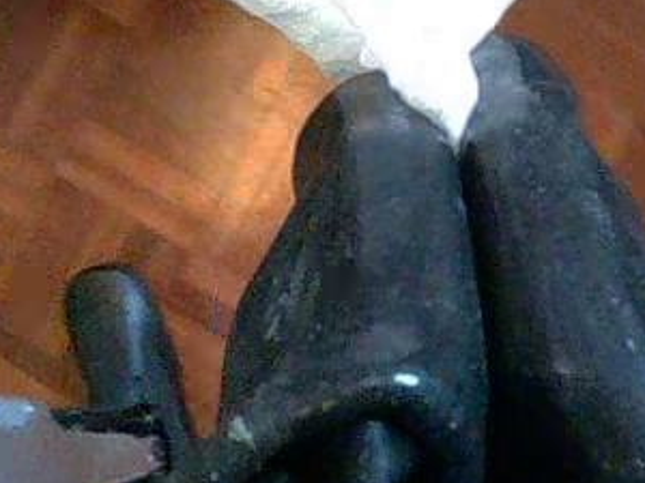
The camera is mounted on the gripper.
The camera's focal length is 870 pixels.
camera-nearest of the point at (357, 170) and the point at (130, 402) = the point at (357, 170)
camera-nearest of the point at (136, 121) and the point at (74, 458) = the point at (74, 458)
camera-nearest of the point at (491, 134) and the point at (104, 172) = the point at (491, 134)
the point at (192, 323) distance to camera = 69.3cm
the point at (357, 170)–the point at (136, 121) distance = 63.8cm
